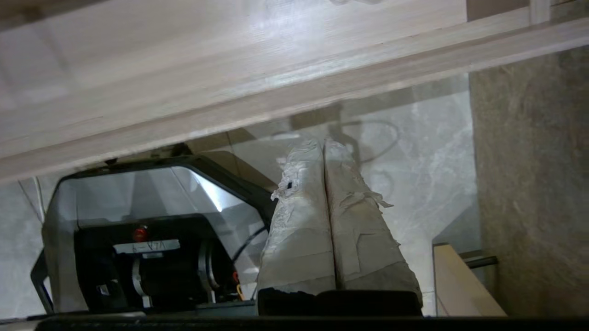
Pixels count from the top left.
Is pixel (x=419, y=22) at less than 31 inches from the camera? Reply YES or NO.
YES

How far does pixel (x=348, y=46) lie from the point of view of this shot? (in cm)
41.6 centimeters

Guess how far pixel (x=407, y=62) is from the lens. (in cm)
25.5 centimeters

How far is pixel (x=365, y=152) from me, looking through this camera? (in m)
0.724 meters

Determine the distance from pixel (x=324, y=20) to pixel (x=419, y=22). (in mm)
130 millimeters

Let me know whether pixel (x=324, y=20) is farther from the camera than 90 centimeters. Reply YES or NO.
NO

